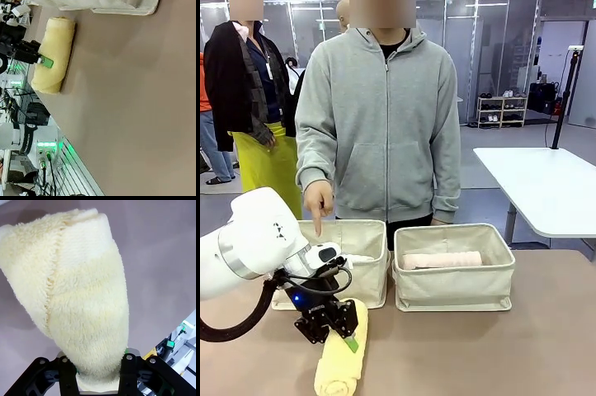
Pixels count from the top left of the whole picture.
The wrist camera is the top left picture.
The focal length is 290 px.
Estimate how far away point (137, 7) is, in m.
0.428
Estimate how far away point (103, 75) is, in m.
0.575
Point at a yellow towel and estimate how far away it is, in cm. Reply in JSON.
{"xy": [54, 53], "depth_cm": 76.5}
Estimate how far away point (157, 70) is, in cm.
40.5
